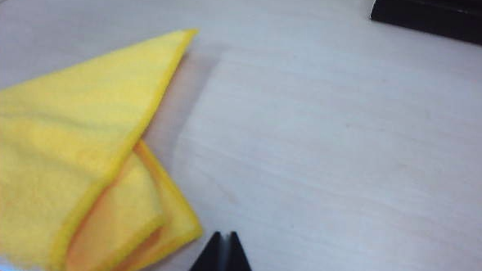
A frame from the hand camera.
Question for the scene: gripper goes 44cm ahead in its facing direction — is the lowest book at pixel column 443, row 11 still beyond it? no
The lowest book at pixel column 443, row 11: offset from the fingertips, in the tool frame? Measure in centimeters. right: 16.8, down: 3.2, forward: 26.4
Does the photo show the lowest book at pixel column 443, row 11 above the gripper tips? yes
